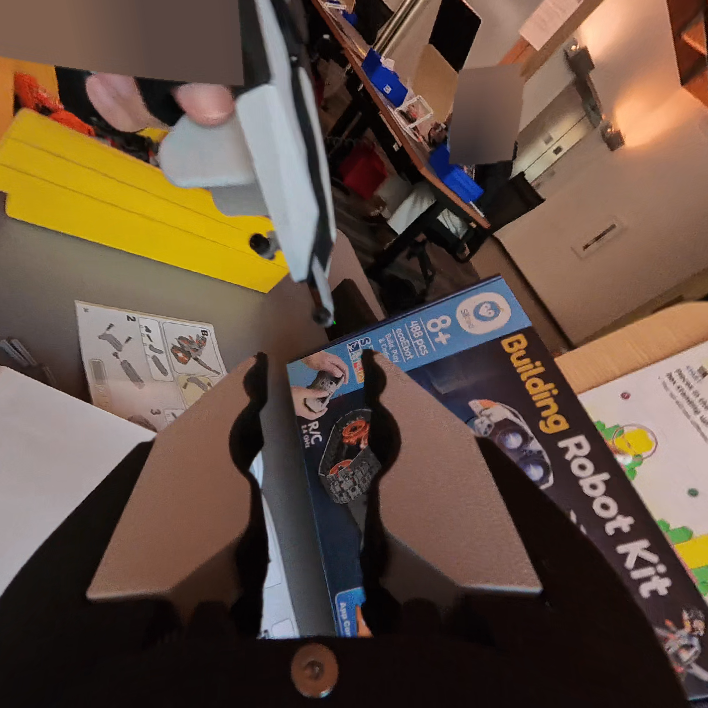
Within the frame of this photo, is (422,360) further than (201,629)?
Yes

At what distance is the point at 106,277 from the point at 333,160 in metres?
3.086

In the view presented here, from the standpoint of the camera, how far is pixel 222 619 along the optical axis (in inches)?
2.11

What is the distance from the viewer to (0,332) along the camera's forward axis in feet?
0.854

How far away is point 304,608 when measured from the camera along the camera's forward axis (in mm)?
291

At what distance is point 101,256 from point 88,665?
0.396 meters

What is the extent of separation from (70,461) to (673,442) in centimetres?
44.0

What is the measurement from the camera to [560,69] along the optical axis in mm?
5531

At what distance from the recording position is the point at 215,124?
0.159 meters

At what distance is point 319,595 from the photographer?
0.307 metres

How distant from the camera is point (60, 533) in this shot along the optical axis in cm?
6.5

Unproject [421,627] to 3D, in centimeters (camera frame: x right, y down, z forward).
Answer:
(0.9, 3.9, 5.5)

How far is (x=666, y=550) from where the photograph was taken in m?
0.251

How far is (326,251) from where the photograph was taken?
0.190 metres

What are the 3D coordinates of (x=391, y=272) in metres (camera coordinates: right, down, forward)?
(0.260, -0.584, 3.075)

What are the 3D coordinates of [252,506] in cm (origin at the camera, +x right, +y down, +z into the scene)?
(-2.0, 2.9, 7.3)

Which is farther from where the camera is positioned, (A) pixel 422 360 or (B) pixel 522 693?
(A) pixel 422 360

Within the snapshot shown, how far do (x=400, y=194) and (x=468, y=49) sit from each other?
40.38 inches

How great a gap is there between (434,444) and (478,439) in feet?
0.036
